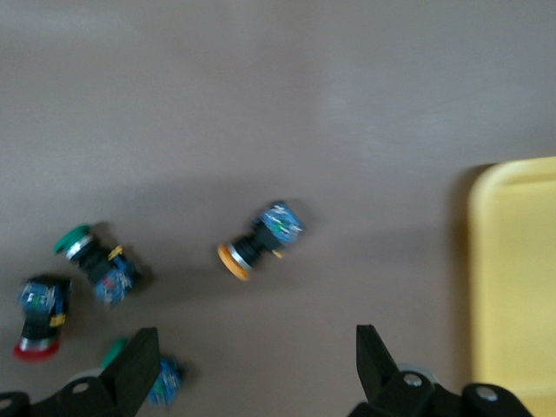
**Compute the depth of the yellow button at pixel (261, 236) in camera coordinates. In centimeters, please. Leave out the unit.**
30.8

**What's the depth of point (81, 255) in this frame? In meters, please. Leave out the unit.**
0.314

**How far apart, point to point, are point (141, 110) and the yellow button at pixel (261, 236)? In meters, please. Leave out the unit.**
0.169

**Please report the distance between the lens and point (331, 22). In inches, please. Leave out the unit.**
12.0

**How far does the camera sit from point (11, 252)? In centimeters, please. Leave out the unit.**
34.8

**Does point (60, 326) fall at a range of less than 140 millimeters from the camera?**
nope

